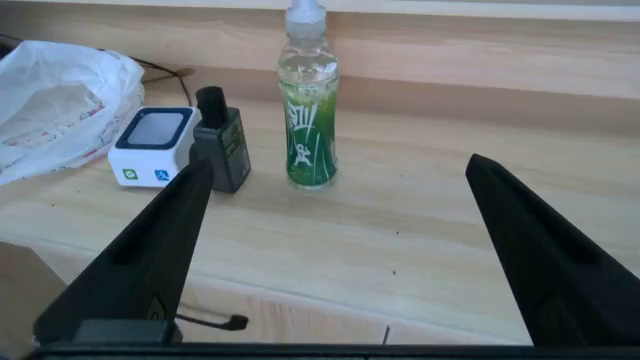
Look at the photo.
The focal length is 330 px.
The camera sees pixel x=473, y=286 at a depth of 0.35 m.
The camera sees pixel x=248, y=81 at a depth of 0.70 m.
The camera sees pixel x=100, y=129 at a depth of 0.53 m.
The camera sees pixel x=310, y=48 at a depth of 0.33 m.
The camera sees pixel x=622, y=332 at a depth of 0.06 m.
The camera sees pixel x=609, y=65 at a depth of 0.57 m.
